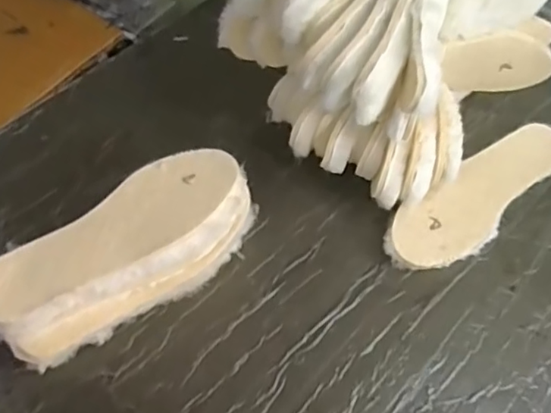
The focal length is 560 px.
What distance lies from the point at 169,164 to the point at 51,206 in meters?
0.18

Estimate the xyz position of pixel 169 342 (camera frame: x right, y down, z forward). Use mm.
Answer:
(-105, 134, 564)

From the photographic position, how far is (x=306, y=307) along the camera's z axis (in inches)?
22.82

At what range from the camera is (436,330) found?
0.57 meters

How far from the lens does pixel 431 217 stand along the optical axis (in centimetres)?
60.9

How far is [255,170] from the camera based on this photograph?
2.158ft

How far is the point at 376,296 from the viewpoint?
584 millimetres

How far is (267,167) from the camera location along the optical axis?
66.0cm

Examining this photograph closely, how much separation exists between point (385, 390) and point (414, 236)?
0.521 feet

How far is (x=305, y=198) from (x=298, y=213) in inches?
0.78

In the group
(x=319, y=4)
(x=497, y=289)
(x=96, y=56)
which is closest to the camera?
(x=319, y=4)

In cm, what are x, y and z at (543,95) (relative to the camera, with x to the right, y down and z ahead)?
(34.4, -14.2, 71.3)

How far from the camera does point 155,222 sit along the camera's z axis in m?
0.52

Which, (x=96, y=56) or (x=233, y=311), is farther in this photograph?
(x=96, y=56)

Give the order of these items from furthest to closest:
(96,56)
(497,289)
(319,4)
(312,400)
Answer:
(96,56) → (497,289) → (312,400) → (319,4)

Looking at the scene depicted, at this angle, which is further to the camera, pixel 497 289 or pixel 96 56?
pixel 96 56

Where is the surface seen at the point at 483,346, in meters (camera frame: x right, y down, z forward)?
(0.205, 0.138, 0.559)

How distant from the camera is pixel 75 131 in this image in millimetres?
698

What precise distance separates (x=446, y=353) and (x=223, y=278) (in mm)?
235

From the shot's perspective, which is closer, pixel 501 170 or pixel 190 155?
pixel 190 155

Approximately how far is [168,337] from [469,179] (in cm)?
36.9

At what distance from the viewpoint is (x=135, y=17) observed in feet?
2.67

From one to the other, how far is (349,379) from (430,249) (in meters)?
0.16
